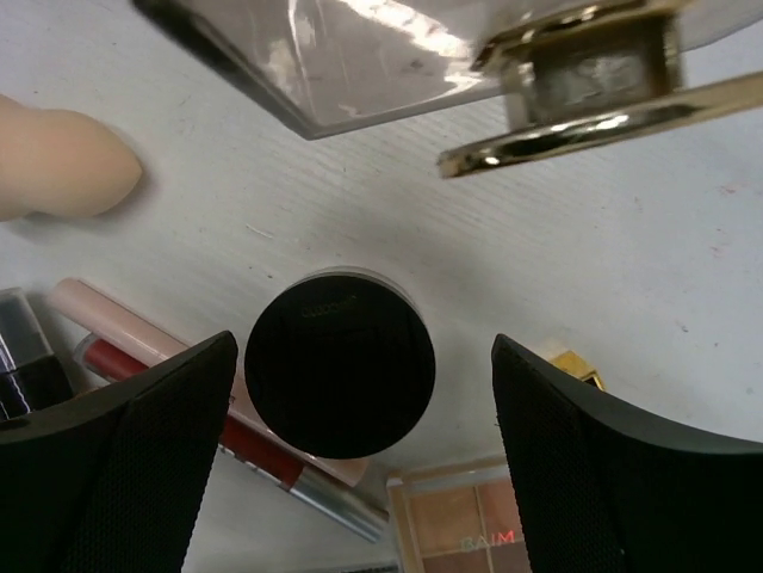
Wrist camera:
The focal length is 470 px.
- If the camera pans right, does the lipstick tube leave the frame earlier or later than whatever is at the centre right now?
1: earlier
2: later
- 1: earlier
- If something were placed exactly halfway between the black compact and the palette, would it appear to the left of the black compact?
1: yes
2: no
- 2: no
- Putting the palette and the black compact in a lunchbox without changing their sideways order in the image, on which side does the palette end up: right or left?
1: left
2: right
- 2: right
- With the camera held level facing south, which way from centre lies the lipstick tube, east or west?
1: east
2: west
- 1: east
